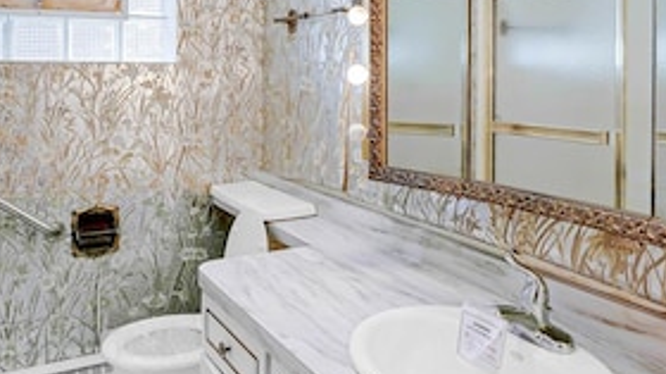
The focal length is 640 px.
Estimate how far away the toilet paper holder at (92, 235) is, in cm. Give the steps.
Edges: (94, 206), (94, 258)
True span: about 19.3 cm
Span in pixels = 258 - 206 = 52 px
Depth = focal length * true span / span in pixels = 640 * 19.3 / 52 = 237.5 cm
